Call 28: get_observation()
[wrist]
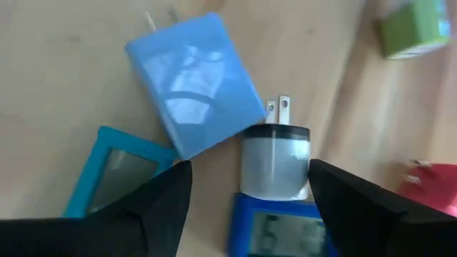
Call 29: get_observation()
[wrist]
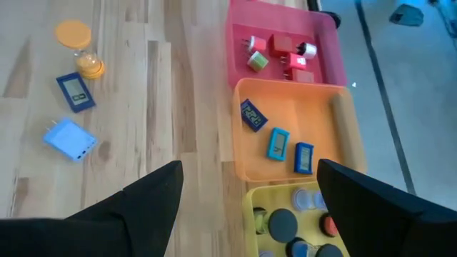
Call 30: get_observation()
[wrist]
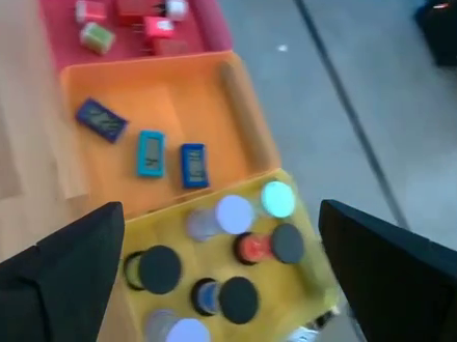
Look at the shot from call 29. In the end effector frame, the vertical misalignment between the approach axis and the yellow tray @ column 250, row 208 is 19.1 centimeters down.
